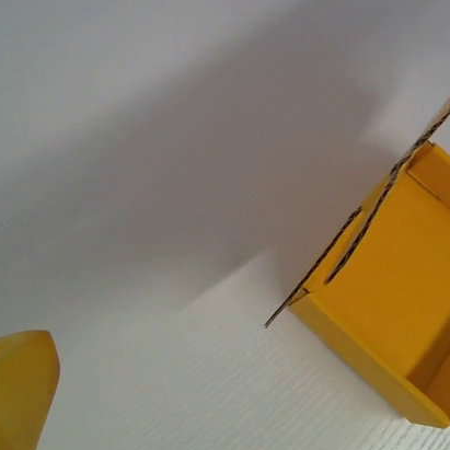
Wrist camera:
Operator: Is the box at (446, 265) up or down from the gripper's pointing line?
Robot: down
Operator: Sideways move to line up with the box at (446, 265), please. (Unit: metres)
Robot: 0.134 metres right
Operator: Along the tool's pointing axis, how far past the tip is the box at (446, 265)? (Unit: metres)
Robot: 0.187 metres
